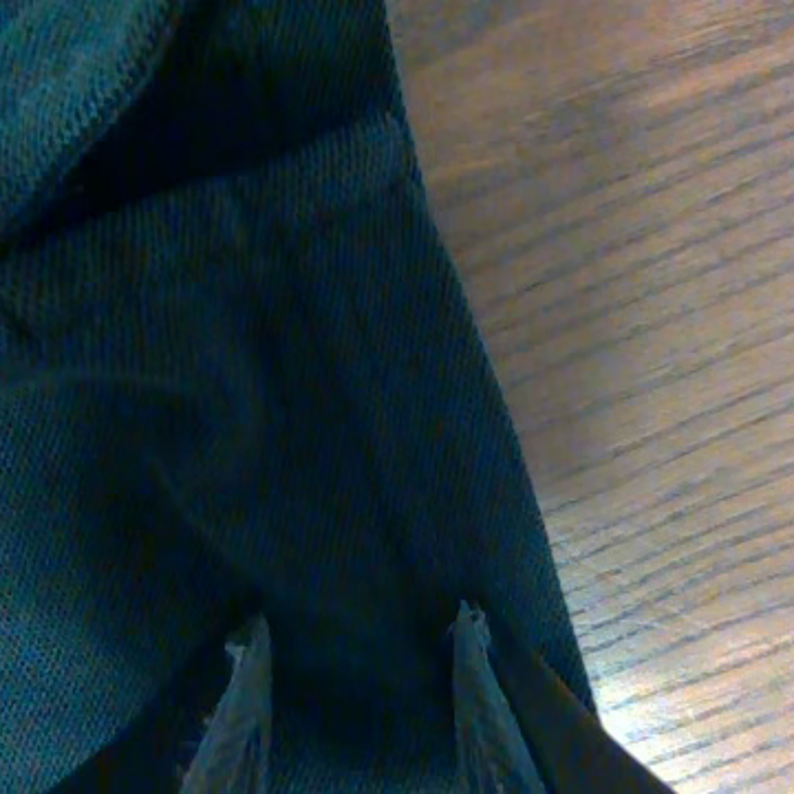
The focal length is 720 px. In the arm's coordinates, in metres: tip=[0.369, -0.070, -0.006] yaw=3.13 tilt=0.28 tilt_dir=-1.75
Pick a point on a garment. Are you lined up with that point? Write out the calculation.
Garment: at (84, 415)
Where the gripper would land: (357, 647)
Offset right in the image ≈ -0.035 m
Offset up in the image ≈ 0.033 m
Image right, in the arm's axes = (cos(yaw), sin(yaw)) = (cos(3.13), sin(3.13)) = (-1.000, 0.012)
Image up, in the arm's axes = (-sin(yaw), cos(yaw)) = (-0.012, -1.000)
Move = offset right · image right + offset up · image up = -0.035 · (-1.000, 0.012) + 0.033 · (-0.012, -1.000) = (0.035, -0.033) m
Target = tip + move = (0.369, -0.070) + (0.035, -0.033) = (0.404, -0.103) m
Distance to move = √(0.035² + (-0.033)²) = 0.048 m
Lined up (within 0.02 m)? 0.048 ≥ 0.02, so no
